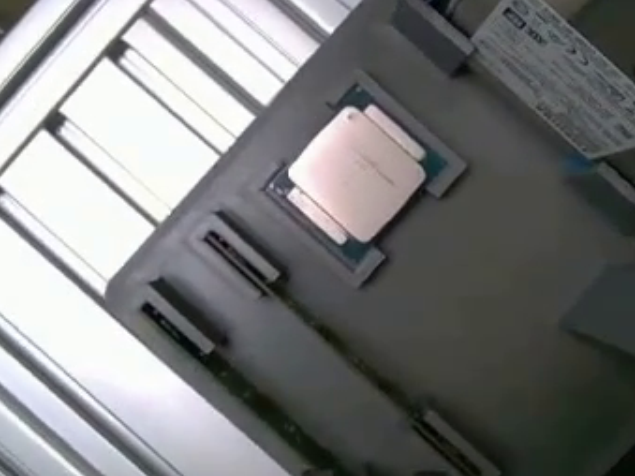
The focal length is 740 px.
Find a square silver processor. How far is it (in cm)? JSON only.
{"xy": [358, 169], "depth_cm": 28.1}
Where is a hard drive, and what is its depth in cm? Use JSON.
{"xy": [594, 19], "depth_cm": 18.5}
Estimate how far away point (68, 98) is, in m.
0.305
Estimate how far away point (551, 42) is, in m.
0.213
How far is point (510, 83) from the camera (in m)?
0.267
